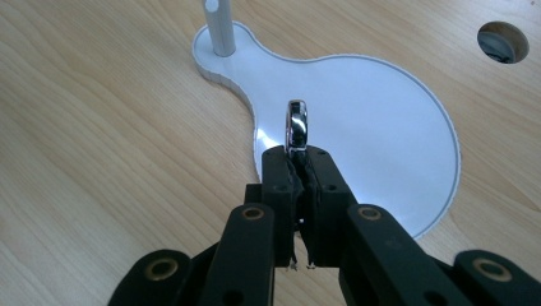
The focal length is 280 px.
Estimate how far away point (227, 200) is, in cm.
22.5
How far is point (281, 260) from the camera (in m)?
0.079
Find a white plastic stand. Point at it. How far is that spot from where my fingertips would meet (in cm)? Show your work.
Where the fingertips would meet: at (291, 168), depth ≈ 11.2 cm
White plastic stand: at (380, 124), depth ≈ 23.3 cm
Forward = object depth − fingertip depth = 23.3 − 11.2 = 12.1 cm
Right of the fingertips ≈ 8.5 cm
Down from the fingertips ≈ -3.0 cm
Straight-line distance = √(forward² + right² + down²) = √(12.1² + 8.5² + (-3.0)²) = 15.1 cm
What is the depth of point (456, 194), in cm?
23.0
